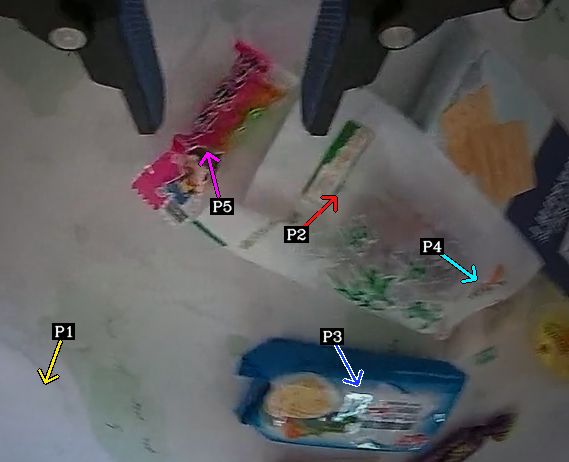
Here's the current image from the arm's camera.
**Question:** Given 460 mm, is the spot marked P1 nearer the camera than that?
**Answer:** Yes

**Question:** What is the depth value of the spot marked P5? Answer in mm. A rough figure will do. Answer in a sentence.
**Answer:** The spot marked P5 lies at roughly 150 mm from the camera.

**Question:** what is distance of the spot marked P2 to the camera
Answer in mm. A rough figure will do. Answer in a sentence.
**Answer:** From the viewpoint of this photo, the spot marked P2 is 148 mm away.

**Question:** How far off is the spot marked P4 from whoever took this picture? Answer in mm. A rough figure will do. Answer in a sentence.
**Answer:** From the viewpoint of this photo, the spot marked P4 is 154 mm away.

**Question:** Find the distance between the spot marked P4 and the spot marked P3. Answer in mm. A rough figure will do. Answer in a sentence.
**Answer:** A string stretched from the spot marked P4 to the spot marked P3 would measure 61 mm.

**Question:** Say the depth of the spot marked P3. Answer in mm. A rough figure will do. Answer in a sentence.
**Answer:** The picture puts the spot marked P3 at a depth of 167 mm.

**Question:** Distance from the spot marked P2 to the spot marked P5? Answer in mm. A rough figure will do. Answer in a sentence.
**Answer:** The spot marked P5 and the spot marked P2 sit about 46 mm from each other.

